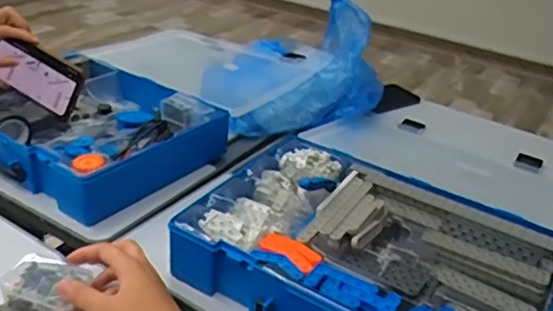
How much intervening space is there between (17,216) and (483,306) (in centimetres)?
54.6

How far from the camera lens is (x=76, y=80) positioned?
78.0 centimetres

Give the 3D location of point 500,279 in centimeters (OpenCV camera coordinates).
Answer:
(21.9, 12.1, 56.4)

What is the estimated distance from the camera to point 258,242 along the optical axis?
56.7 centimetres

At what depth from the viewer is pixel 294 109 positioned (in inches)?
35.17

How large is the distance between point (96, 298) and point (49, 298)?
0.220 feet

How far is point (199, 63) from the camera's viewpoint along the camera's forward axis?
113.0 cm

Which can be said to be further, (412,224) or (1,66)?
(1,66)

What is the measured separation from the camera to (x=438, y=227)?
2.056 ft

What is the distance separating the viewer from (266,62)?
103.0 cm

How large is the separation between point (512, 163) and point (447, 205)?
0.281 meters

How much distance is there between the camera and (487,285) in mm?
564

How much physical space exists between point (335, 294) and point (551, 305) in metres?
0.195

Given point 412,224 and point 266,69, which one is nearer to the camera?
point 412,224

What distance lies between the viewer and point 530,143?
0.936 metres

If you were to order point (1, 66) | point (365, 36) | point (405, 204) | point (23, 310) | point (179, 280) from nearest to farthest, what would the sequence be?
point (23, 310) → point (179, 280) → point (405, 204) → point (1, 66) → point (365, 36)

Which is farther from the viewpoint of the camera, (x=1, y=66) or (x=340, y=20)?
(x=340, y=20)

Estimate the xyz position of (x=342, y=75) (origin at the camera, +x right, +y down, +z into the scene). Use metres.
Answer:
(0.105, -0.128, 0.913)

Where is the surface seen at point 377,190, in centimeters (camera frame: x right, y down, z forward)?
(12.1, 4.2, 68.7)

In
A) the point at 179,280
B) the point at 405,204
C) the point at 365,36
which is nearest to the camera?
the point at 179,280

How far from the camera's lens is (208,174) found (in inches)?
31.88

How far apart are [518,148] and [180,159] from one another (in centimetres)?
54.5

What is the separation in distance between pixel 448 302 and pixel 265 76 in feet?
1.807
